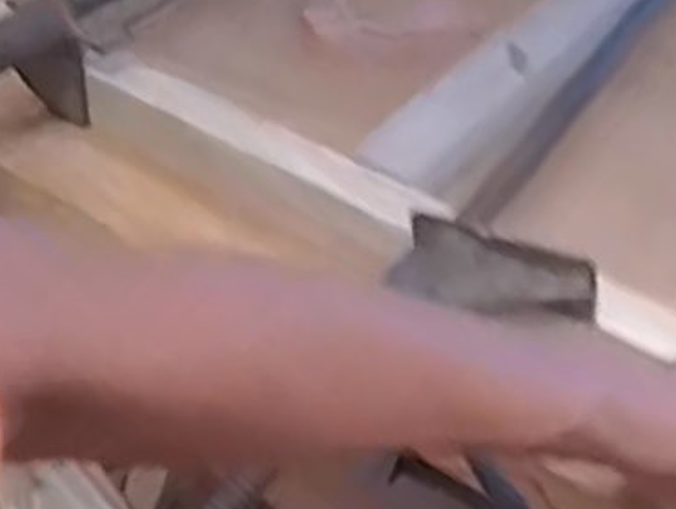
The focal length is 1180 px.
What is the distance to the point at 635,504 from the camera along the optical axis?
0.57 meters

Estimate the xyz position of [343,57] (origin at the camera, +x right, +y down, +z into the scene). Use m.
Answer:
(0.003, -0.149, 0.901)

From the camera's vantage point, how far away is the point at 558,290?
0.59 m

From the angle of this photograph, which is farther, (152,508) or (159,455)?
(152,508)

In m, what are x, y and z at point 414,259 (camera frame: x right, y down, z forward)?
(0.038, 0.003, 0.615)

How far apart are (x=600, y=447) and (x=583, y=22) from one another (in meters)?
0.49

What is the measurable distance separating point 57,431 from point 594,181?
528 mm

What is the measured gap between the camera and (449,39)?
2.982ft

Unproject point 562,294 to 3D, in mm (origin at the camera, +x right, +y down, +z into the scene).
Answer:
(107, 19, 591)

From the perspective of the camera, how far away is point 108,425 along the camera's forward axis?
29.6cm

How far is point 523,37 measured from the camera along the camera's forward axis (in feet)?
2.67

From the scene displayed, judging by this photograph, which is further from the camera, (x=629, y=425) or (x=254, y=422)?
(x=629, y=425)

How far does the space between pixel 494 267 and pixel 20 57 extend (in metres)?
0.33

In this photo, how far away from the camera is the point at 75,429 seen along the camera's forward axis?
0.953ft

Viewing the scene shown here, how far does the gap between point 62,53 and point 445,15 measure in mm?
325

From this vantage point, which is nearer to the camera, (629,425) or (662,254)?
(629,425)

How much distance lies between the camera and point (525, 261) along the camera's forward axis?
23.67 inches

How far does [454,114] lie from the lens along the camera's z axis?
74.6 cm

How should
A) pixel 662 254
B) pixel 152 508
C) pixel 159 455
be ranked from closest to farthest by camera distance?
pixel 159 455
pixel 662 254
pixel 152 508

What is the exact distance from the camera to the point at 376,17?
934 mm

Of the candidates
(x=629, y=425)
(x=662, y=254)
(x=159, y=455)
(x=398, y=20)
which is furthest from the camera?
(x=398, y=20)

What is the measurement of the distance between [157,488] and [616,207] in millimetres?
1032
